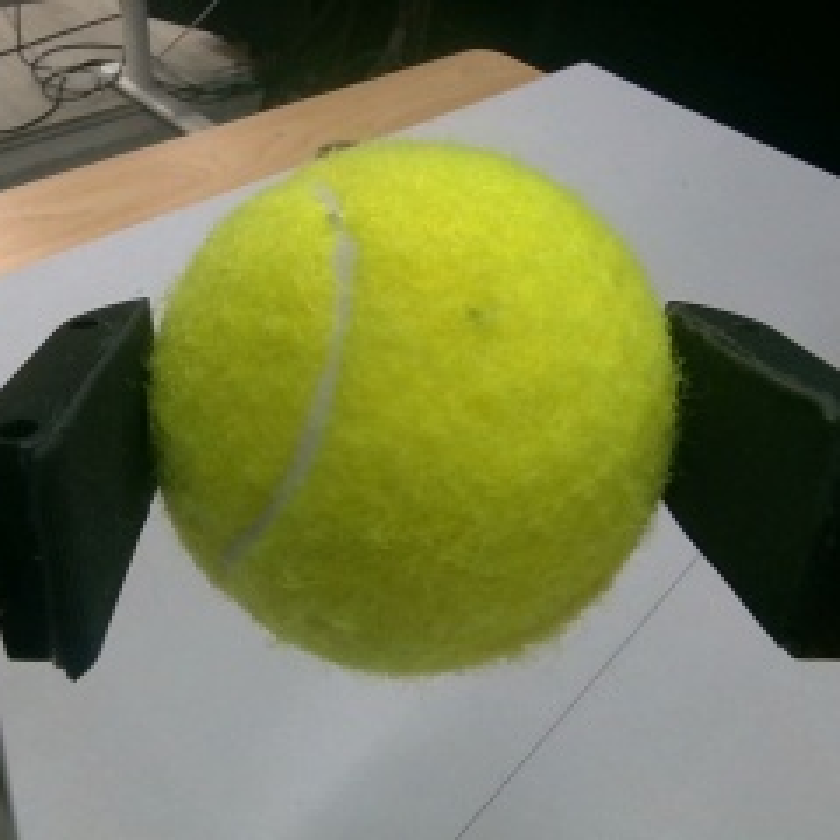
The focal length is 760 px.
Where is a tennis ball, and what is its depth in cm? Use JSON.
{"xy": [414, 365], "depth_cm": 6.4}
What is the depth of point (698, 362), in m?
0.096
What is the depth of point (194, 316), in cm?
7.5
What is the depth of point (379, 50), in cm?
165.4
